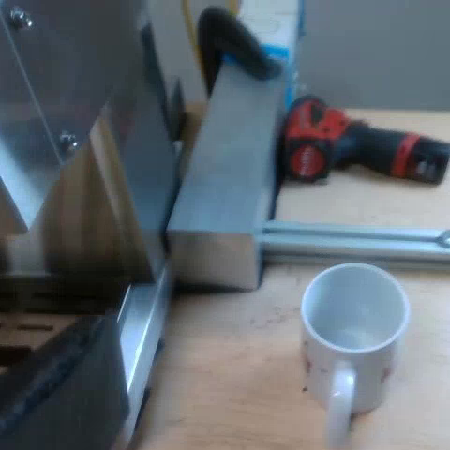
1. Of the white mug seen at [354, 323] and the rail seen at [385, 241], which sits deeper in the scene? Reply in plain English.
Between the white mug seen at [354, 323] and the rail seen at [385, 241], the one lying at greater depth is the rail.
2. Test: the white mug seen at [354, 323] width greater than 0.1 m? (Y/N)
N
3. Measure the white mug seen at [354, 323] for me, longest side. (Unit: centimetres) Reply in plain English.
Along its longest axis, the white mug seen at [354, 323] measures 12 cm.
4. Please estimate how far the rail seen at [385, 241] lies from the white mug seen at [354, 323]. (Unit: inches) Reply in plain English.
The segment joining the rail seen at [385, 241] and the white mug seen at [354, 323] has a length of 4 in.
